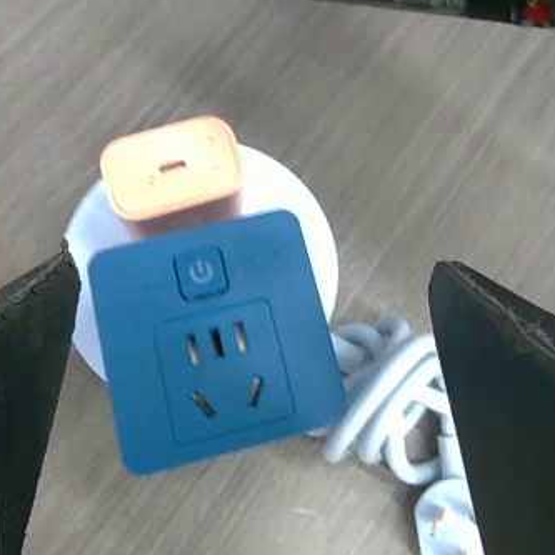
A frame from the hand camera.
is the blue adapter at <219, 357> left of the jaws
yep

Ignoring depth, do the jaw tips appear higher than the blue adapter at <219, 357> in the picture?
yep

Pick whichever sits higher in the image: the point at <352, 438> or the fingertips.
the fingertips

